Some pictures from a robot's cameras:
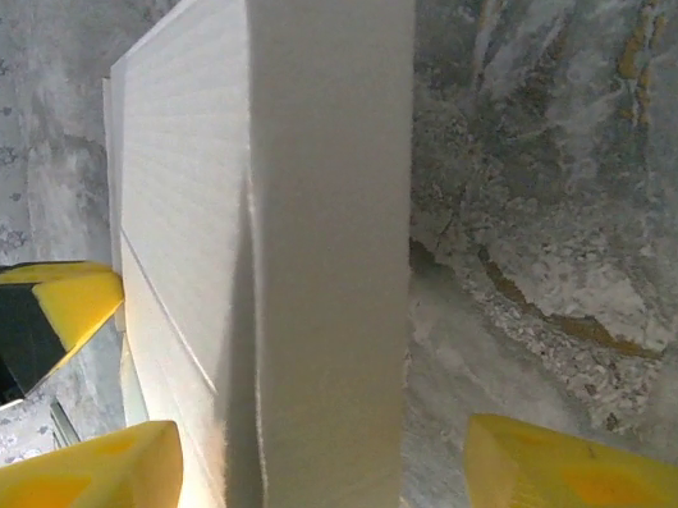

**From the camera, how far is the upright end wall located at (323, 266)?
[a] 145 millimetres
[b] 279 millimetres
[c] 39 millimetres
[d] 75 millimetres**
d

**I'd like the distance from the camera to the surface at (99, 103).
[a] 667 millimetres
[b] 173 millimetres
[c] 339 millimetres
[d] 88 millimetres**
c

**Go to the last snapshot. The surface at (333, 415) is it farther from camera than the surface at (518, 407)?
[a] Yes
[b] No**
b

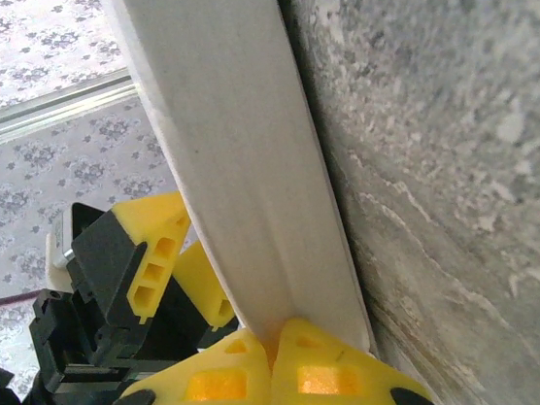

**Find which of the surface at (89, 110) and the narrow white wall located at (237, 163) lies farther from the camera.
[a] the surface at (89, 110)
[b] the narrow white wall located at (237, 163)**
a

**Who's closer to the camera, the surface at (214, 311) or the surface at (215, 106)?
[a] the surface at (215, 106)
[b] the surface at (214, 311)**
a

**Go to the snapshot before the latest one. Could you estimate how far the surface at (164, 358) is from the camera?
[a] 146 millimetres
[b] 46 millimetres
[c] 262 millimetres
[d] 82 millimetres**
a

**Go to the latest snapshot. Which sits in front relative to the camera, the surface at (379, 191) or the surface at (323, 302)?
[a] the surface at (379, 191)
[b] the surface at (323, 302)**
a

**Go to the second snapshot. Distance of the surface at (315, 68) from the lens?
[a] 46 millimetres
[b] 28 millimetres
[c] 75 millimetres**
c

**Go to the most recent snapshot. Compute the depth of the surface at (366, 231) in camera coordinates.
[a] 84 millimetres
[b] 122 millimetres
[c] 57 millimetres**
a

